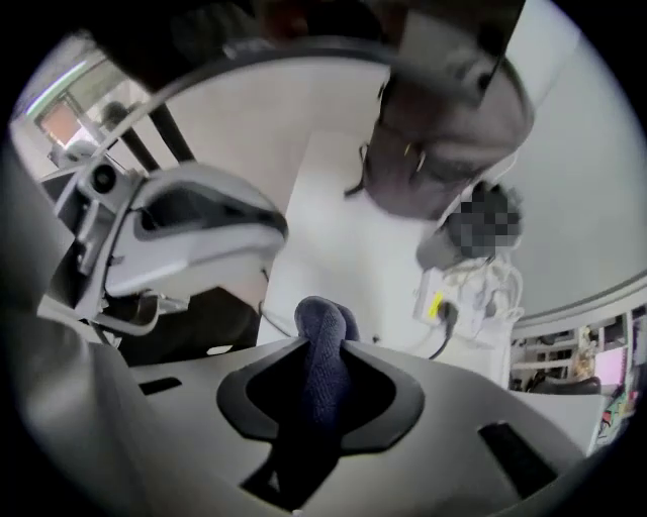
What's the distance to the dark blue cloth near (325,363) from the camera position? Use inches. In this image, the depth of the dark blue cloth near (325,363) is roughly 3.3 inches.
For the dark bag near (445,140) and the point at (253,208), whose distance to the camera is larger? Between the dark bag near (445,140) and the point at (253,208), the object deeper in the scene is the dark bag near (445,140).
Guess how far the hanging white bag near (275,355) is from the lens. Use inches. There isn't a hanging white bag in this view.
